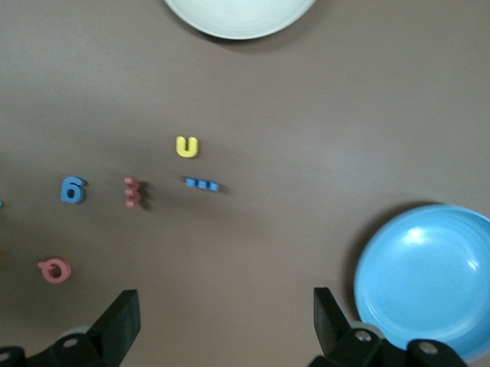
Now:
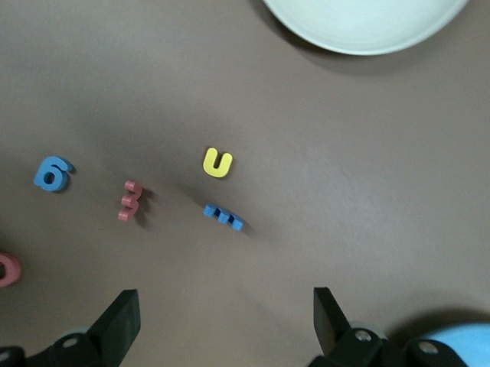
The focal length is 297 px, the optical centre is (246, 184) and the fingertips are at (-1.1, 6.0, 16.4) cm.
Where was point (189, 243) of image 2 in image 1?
[184, 212]
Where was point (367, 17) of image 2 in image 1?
[265, 5]
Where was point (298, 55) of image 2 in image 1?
[223, 49]
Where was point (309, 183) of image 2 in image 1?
[259, 141]
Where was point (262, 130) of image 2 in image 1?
[213, 112]
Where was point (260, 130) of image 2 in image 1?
[211, 113]
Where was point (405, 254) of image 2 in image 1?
[350, 174]
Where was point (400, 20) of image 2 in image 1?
out of view
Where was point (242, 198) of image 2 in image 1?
[213, 167]
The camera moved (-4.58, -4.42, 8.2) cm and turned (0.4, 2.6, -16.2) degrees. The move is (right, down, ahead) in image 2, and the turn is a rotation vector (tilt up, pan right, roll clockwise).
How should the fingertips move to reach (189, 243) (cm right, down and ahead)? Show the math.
Match in image 1: (184, 212)
Lens distortion: small
Corrected for the turn = (184, 212) rotated by (-0.4, -2.6, 16.2) degrees = (164, 194)
Shift in y = 194 - 243 = -49 px
Pixels from centre = 194 - 184 = 10 px
Depth = (focal length * move down - pixels from centre * move ahead) / shift = (297 * (-4.42) - 10 * 8.2) / (-49) = (-1312.74 - 82) / (-49) = -1394.74 / (-49) = 28.5 cm
Right of the camera = (x - centre x) * depth / focal length = (189 - 246) * 28.5 / 297 = -5.5 cm
Down from the camera = (y - centre y) * depth / focal length = (243 - 184) * 28.5 / 297 = 5.7 cm
From the fingertips = (right, down, depth) - fingertips = (-5.5, 5.7, 28.5) - (-1.1, 6.0, 16.4) = (-4.4, -0.3, 12.1) cm
Is that point where the fingertips would close? no
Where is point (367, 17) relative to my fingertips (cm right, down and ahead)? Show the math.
Match in image 1: (265, 5)
Lens distortion: small
Corrected for the turn = (265, 5) rotated by (-0.4, -2.6, 16.2) degrees = (300, 19)
Shift in x = 300 - 367 = -67 px
Pixels from centre = 300 - 246 = 54 px
Depth = (focal length * move right - pixels from centre * move ahead) / shift = (297 * (-4.58) - 54 * 8.2) / (-67) = (-1360.26 - 442.8) / (-67) = -1803.06 / (-67) = 26.9 cm
Right of the camera ~ 11.0 cm
Down from the camera ~ -15.3 cm
From the fingertips = (right, down, depth) - fingertips = (11.0, -15.3, 26.9) - (-1.1, 6.0, 16.4) = (12.1, -21.3, 10.5) cm
Is that point where the fingertips would close? no
